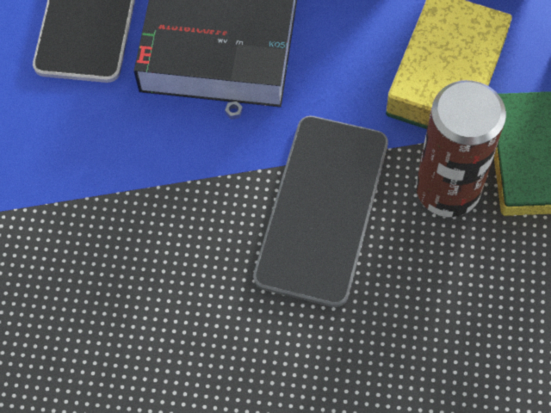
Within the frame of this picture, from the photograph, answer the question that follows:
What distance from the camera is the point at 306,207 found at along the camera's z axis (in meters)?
0.941

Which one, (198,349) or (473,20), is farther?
(473,20)

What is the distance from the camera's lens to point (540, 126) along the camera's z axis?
950mm

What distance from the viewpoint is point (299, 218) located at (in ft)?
3.076

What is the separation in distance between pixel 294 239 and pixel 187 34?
199 mm

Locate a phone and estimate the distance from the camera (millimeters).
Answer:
[321,212], 940 millimeters

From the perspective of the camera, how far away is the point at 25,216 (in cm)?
95.3

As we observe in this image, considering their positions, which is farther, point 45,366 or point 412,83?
point 412,83

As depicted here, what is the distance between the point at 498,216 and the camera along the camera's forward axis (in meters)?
0.944

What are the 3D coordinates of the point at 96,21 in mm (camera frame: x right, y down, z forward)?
(-156, -162, 1020)

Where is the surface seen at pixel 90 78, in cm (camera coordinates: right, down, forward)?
(-15.8, -11.0, 99.9)

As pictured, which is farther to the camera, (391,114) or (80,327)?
(391,114)

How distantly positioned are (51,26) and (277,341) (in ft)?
1.143

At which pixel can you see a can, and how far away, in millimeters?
[459, 147], 832 millimeters

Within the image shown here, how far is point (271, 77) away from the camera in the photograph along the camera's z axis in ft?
3.153

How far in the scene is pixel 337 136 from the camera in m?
0.968

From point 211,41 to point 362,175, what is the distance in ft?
0.560

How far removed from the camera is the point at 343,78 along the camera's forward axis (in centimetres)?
100.1

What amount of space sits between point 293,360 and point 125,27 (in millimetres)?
333
